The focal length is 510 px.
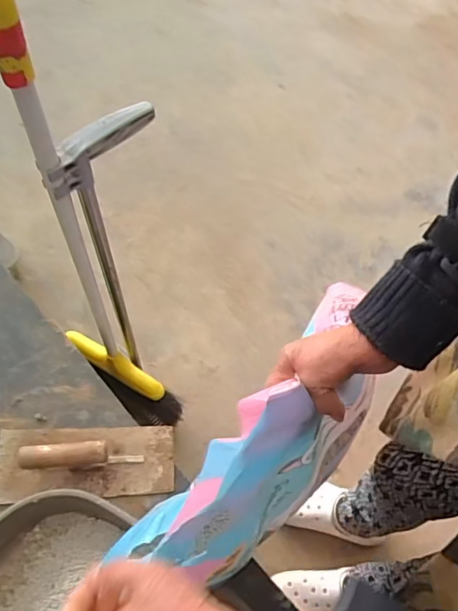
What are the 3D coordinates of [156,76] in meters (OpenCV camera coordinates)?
(-0.265, -0.838, 1.844)

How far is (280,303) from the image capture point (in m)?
1.31

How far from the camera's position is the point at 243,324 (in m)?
1.28

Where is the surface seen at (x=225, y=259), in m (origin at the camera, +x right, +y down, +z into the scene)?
(-0.009, -0.129, 1.426)

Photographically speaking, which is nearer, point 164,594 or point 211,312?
point 164,594

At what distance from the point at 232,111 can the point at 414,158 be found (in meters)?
0.63

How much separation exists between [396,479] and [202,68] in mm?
1664

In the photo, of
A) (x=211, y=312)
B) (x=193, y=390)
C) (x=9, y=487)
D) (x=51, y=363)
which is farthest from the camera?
(x=211, y=312)

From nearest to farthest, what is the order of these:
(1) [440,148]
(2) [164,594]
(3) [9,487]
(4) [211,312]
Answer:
(2) [164,594] → (3) [9,487] → (4) [211,312] → (1) [440,148]

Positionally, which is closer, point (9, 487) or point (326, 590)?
point (9, 487)

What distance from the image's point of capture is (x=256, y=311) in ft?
4.28

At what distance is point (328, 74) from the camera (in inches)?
76.00

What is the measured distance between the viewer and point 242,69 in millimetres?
1887

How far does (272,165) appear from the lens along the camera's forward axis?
5.370 ft

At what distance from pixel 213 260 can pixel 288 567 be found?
2.540 ft

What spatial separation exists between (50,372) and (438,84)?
6.051 ft

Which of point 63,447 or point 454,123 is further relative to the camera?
point 454,123

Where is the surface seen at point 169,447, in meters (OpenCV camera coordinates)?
(-0.083, 0.198, 0.713)

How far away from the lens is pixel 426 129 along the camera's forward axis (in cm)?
174.1

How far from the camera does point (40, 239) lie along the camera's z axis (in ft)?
4.52

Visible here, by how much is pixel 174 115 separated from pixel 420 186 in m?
0.83

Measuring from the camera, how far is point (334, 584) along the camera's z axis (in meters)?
0.97

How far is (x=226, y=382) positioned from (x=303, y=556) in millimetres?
389
